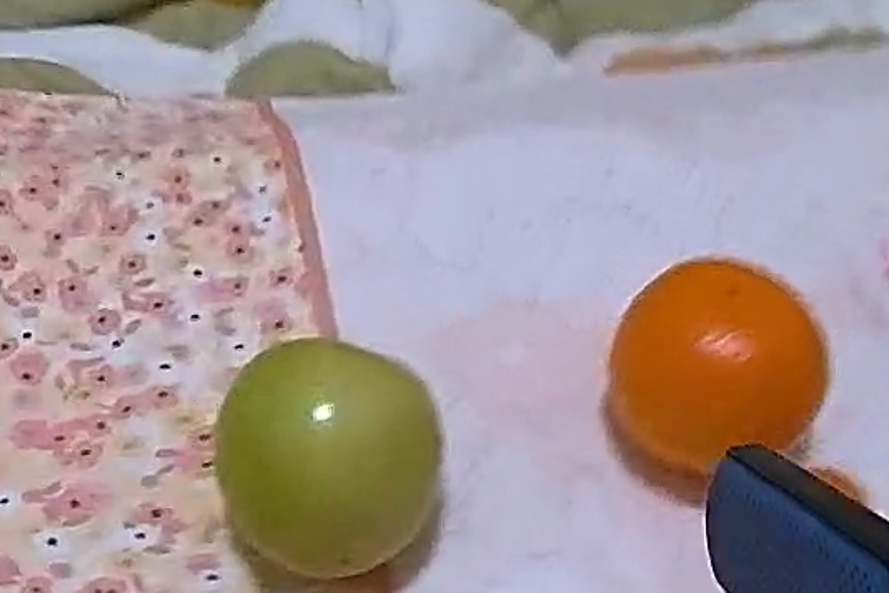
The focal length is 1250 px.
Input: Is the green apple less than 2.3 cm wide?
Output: no
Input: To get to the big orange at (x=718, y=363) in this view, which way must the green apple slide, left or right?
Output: right
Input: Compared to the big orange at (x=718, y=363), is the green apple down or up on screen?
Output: down
